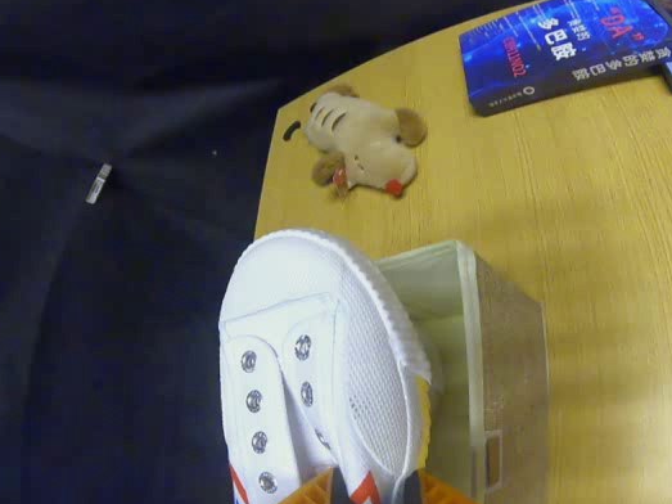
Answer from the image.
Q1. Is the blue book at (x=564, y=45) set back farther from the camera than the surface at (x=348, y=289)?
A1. yes

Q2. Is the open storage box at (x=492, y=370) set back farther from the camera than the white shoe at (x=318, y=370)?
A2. yes

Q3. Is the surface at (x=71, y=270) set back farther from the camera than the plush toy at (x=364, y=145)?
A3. yes

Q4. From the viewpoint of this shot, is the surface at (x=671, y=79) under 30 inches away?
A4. yes

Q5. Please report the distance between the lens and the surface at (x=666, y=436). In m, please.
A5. ~0.220 meters

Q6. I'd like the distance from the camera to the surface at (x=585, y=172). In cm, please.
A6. ~35.7 centimeters

